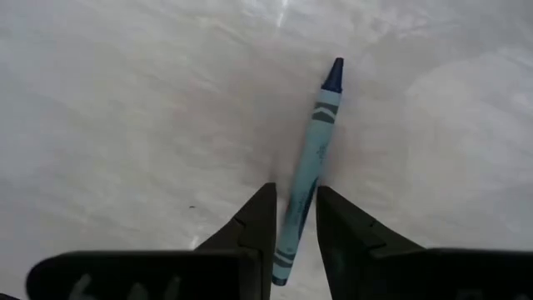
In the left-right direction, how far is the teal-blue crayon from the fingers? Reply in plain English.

Just about 0.4cm to the right.

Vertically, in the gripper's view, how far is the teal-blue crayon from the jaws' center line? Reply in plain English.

The teal-blue crayon is 2.0cm up.

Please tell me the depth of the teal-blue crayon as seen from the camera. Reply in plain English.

The camera is 9.4cm from the teal-blue crayon.

